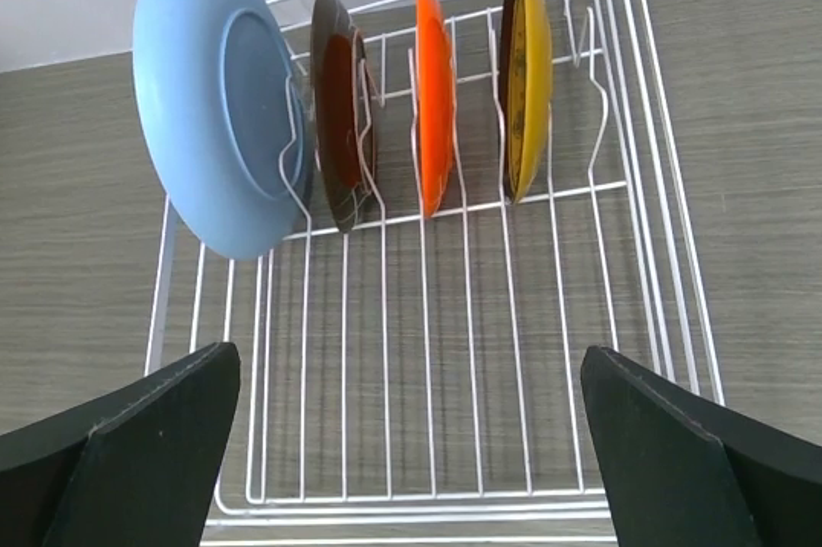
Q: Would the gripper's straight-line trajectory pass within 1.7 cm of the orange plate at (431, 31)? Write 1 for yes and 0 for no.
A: 0
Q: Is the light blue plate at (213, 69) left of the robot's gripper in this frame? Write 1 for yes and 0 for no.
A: 1
